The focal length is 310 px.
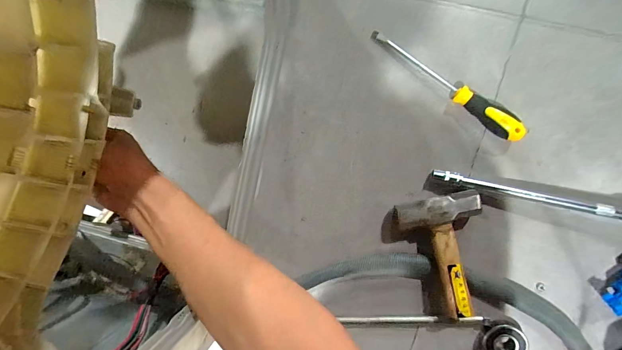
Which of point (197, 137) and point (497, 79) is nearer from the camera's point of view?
point (497, 79)

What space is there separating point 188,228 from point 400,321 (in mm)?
359

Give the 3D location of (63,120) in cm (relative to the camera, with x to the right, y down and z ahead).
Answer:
(-19.1, -4.2, 23.8)

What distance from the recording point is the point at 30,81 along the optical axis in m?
0.187

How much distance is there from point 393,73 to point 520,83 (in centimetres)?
17.8

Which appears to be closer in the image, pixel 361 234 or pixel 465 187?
pixel 465 187

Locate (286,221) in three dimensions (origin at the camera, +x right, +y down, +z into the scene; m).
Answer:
(-0.038, 0.075, 0.490)

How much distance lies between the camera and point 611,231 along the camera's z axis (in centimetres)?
41.2

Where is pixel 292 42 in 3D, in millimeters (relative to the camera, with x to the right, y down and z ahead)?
(-28, -205, 475)

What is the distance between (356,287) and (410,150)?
0.226m

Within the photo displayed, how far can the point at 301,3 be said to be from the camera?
47.0 centimetres

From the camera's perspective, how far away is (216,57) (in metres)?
0.491

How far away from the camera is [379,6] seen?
44.5 cm

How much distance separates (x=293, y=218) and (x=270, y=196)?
5.1cm

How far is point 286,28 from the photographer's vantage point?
0.475 m

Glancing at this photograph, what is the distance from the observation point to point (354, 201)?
1.557 ft

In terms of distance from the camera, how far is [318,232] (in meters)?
0.485

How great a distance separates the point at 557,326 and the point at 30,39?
2.070 ft

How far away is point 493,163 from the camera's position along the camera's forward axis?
0.439 meters

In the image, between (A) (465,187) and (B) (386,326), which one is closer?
(A) (465,187)

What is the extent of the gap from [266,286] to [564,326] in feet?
1.446
